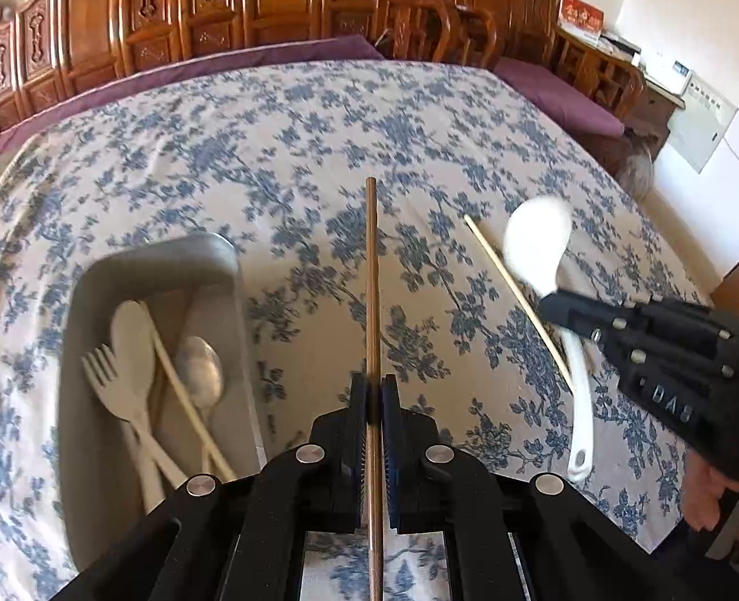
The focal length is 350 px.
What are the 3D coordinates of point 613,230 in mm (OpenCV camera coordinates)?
(299, -86, 350)

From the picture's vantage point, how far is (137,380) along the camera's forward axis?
7.42 inches

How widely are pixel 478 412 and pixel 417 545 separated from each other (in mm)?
95

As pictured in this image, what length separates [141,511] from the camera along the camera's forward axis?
0.15 metres

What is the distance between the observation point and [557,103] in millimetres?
815

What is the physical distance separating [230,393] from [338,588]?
0.14 m

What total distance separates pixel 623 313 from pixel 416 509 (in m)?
0.15

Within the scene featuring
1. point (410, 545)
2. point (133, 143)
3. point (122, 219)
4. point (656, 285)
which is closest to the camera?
point (410, 545)

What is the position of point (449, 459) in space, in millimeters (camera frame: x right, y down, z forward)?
(19, 38, 77)

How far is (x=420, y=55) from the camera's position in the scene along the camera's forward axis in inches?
29.82

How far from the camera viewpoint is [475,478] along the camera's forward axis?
7.0cm

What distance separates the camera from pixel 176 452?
0.586ft

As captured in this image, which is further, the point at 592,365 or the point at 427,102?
the point at 427,102

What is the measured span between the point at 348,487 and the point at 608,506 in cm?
22.9

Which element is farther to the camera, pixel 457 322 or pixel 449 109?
pixel 449 109

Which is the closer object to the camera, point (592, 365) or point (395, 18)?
point (592, 365)

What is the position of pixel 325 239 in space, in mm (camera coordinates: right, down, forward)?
(-36, -50, 286)

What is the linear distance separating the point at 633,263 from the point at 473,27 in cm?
78.4

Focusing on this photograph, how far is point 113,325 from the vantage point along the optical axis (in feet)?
0.64

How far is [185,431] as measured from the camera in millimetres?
188

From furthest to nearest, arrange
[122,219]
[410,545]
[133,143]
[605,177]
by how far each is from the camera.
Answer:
[605,177]
[133,143]
[122,219]
[410,545]

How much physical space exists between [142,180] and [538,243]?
1.261 feet

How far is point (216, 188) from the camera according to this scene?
311 mm
